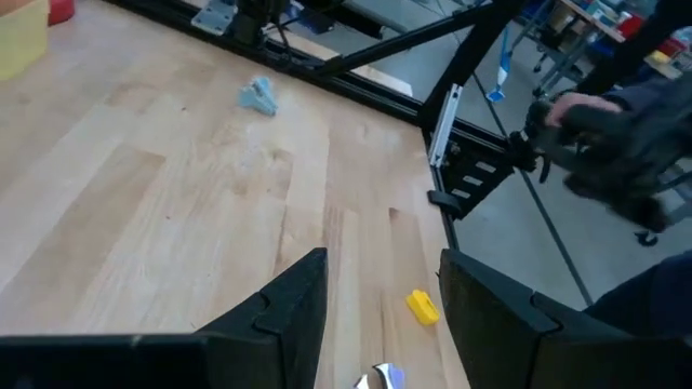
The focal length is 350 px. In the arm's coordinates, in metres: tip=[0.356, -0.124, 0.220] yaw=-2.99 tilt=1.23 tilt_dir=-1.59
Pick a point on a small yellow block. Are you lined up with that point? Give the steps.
Small yellow block: at (422, 306)
Going straight down, the gripper lands: below the picture
Gap right in the picture ≈ 0.169 m
Gap up in the picture ≈ 0.135 m
Picture right, in the arm's axes = (cos(yaw), sin(yaw)) = (cos(-2.99), sin(-2.99)) = (-0.989, -0.151)
Picture up, in the arm's axes = (-sin(yaw), cos(yaw)) = (0.151, -0.989)
Move = gap right × picture right + gap up × picture up = 0.169 × (-0.989, -0.151) + 0.135 × (0.151, -0.989) = (-0.147, -0.159) m
Goal = tip + move = (0.356, -0.124) + (-0.147, -0.159) = (0.209, -0.283) m
Distance to move = √((-0.147)² + (-0.159)²) = 0.217 m
Lined up (within 0.02 m)? 0.217 ≥ 0.02, so no
